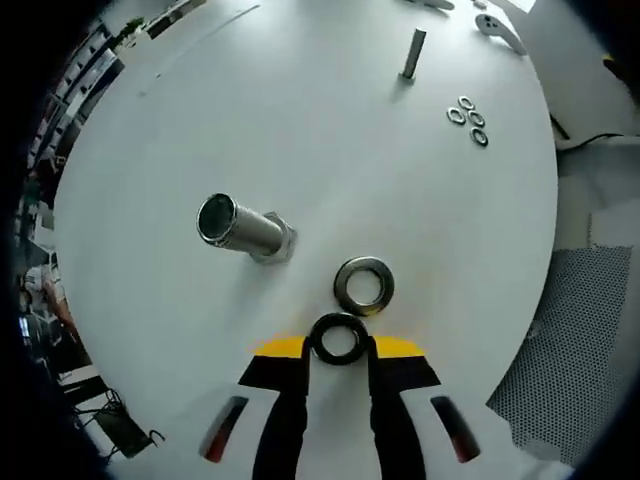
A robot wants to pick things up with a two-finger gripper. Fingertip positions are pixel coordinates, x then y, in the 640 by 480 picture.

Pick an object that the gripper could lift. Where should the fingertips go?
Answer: [[222, 249], [272, 205]]

